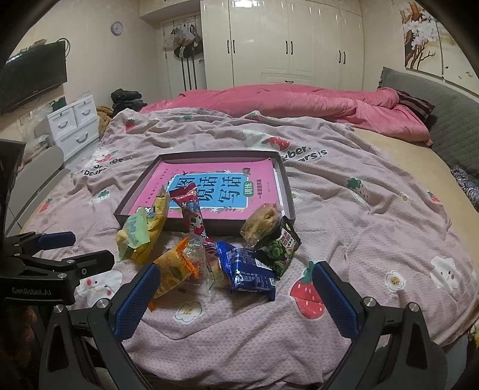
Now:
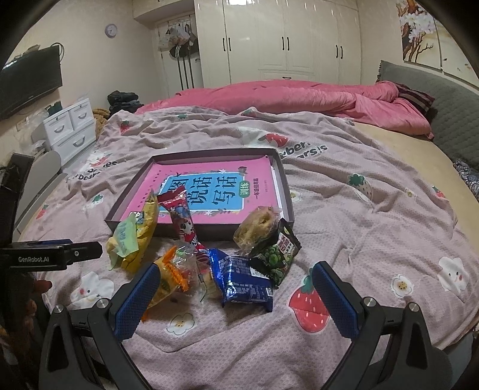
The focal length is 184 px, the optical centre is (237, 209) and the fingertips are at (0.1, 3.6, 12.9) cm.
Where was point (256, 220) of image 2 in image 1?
[262, 216]
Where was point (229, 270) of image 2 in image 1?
[236, 260]
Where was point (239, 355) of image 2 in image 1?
[244, 340]
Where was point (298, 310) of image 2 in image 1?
[298, 299]
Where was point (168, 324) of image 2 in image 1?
[176, 312]
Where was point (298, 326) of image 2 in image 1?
[298, 313]
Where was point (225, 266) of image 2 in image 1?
[233, 257]
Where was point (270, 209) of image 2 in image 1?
[274, 206]
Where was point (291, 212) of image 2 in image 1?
[292, 210]
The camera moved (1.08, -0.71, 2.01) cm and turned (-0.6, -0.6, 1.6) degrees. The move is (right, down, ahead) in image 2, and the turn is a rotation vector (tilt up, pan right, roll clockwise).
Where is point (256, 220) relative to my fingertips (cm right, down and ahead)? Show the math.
In image 1: (262, 216)
Lens distortion: small
Without the rotation = (262, 216) rotated by (0.6, 0.6, -1.6) degrees = (264, 213)
Disparity in x = 264 - 256 = 8 px, too small to triangulate
Depth ≈ 19.4 cm
Right of the camera = (x - centre x) · depth / focal length = (256 - 237) · 19.4 / 184 = 2.0 cm
Down from the camera = (y - centre y) · depth / focal length = (220 - 209) · 19.4 / 184 = 1.2 cm
Offset = (right, down, depth) - fingertips = (2.0, 1.2, 19.4) - (0.1, 3.6, 12.9) = (1.9, -2.4, 6.5) cm
If I closed now, would that point be between the fingertips? no
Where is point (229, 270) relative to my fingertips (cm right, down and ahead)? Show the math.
In image 1: (236, 260)
Lens distortion: too large to triangulate
Depth ≈ 17.6 cm
Right of the camera ≈ -0.8 cm
Down from the camera ≈ 6.0 cm
Offset = (right, down, depth) - fingertips = (-0.8, 6.0, 17.6) - (0.1, 3.6, 12.9) = (-0.9, 2.4, 4.7) cm
If I closed now, would that point be between the fingertips? no
